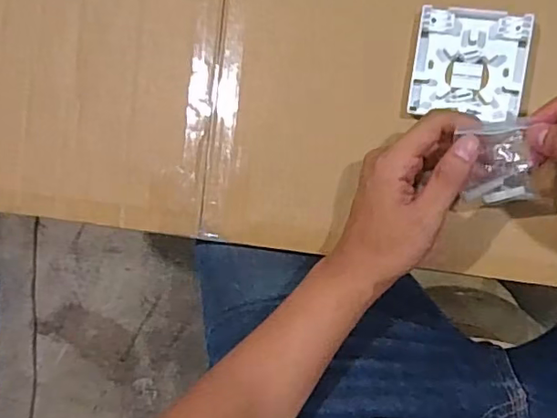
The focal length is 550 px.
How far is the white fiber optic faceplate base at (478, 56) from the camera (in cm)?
44.3
